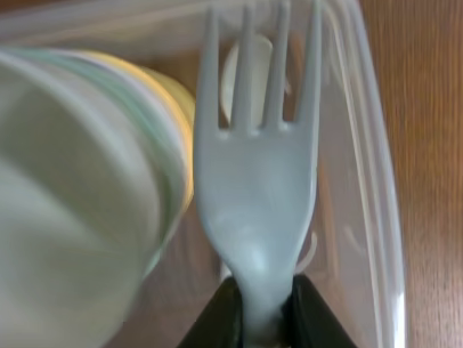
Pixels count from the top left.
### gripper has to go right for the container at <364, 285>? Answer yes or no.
Yes.

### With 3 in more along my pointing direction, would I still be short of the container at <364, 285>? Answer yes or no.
Yes.

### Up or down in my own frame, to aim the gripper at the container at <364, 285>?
Down.

